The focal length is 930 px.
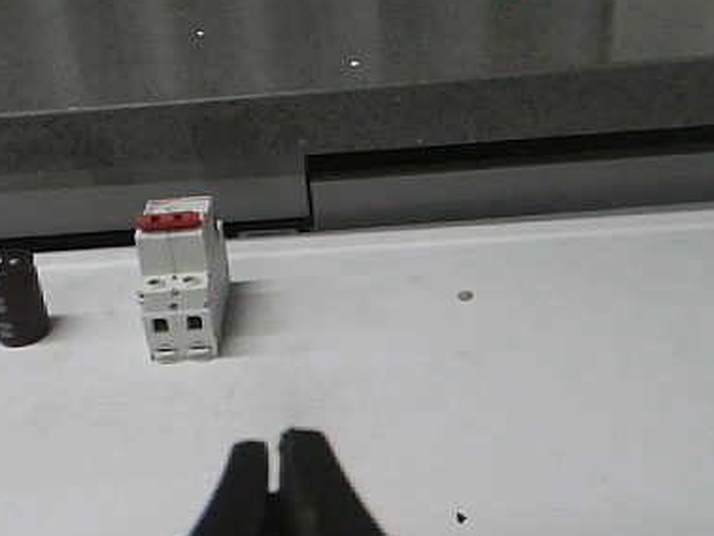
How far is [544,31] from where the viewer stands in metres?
0.602

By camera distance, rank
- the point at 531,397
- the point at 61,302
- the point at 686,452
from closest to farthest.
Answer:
the point at 686,452, the point at 531,397, the point at 61,302

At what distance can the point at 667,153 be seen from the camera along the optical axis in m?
0.583

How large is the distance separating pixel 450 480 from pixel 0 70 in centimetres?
43.1

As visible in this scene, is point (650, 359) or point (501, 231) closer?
point (650, 359)

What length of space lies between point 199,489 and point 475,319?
17.8 centimetres

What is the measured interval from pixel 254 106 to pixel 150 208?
0.098m

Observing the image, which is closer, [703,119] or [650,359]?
[650,359]

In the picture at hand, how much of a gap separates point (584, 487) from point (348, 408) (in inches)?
4.31

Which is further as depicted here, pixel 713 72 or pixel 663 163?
pixel 663 163

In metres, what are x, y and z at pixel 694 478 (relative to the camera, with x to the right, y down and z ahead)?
(0.131, 0.082, 0.382)

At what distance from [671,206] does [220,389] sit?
309 mm

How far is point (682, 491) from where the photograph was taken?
0.376m

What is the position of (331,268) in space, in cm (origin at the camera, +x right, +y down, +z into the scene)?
(-1.5, 0.1, 54.9)

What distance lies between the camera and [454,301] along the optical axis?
511mm

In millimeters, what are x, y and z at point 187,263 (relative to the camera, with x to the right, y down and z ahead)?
(-85, -2, 463)

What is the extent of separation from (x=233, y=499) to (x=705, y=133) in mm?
550

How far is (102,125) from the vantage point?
1.772 feet

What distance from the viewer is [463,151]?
0.593 meters

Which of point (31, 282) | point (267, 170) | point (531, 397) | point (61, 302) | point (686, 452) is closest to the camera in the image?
point (686, 452)

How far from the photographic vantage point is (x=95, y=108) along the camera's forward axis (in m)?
0.537

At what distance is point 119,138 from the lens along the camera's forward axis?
1.786 feet

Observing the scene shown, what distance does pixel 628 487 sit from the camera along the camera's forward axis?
1.246ft
